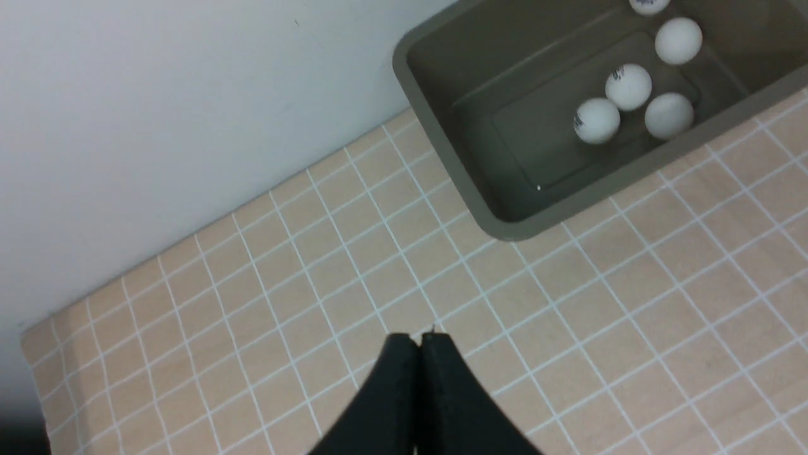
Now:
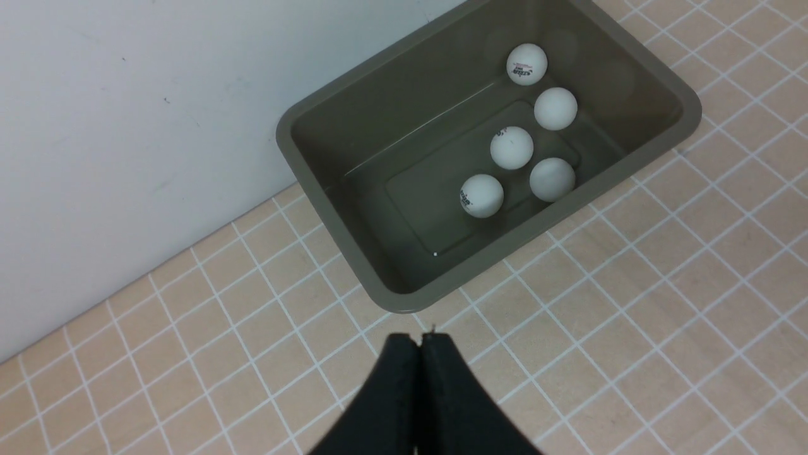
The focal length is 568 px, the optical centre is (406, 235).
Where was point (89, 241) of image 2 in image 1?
[221, 159]
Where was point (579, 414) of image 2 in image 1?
[674, 354]
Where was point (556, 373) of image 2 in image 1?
[653, 312]
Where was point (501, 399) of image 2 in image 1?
[594, 334]
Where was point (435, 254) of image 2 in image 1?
[539, 188]
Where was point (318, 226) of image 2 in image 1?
[425, 154]
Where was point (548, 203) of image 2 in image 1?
[662, 142]
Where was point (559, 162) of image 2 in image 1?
[678, 97]
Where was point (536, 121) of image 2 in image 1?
[656, 54]
